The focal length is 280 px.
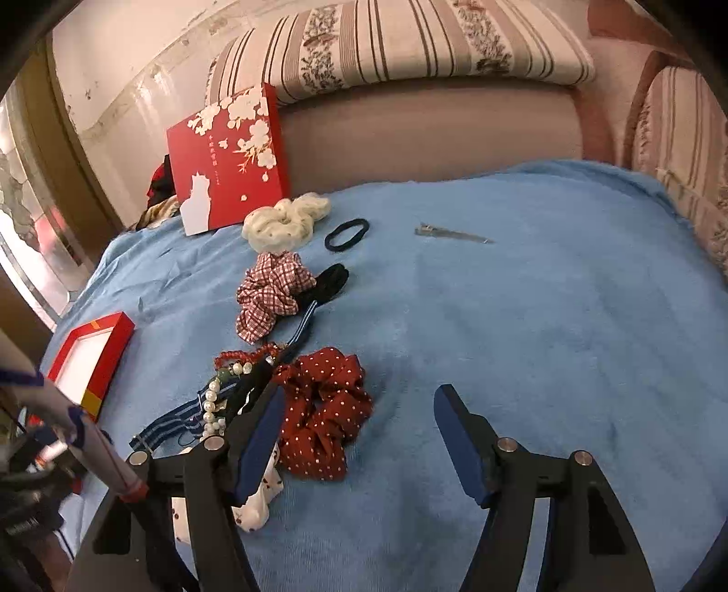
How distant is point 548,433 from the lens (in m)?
0.14

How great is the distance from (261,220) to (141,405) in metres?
0.27

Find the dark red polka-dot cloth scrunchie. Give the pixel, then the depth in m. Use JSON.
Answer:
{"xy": [326, 410], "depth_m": 0.164}

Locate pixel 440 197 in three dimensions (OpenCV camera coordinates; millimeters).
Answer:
(113, -161, 352)

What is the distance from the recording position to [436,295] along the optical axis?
23.2cm

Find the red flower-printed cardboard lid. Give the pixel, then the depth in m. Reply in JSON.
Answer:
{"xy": [230, 160], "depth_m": 0.383}

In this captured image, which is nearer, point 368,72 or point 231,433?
point 231,433

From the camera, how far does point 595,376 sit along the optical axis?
14.5cm

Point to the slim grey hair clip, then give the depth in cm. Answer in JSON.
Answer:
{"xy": [446, 233], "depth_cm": 28.9}

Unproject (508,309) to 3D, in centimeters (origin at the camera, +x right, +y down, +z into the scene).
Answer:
(12.1, -0.3, 20.4)

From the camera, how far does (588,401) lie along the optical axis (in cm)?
13.6

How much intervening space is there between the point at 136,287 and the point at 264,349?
383 mm

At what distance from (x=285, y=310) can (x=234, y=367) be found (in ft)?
0.22

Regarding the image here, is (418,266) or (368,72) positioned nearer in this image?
(418,266)

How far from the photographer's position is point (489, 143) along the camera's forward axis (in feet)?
1.23

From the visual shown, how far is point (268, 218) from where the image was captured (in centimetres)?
33.9

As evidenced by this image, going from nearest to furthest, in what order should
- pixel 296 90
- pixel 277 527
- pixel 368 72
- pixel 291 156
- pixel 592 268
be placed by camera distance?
pixel 277 527 < pixel 592 268 < pixel 368 72 < pixel 296 90 < pixel 291 156

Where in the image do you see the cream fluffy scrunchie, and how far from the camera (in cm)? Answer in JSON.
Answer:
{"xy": [285, 221], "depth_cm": 34.7}

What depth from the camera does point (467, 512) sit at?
0.12 metres

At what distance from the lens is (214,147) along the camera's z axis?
1.223 feet

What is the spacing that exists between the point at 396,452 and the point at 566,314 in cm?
17.2
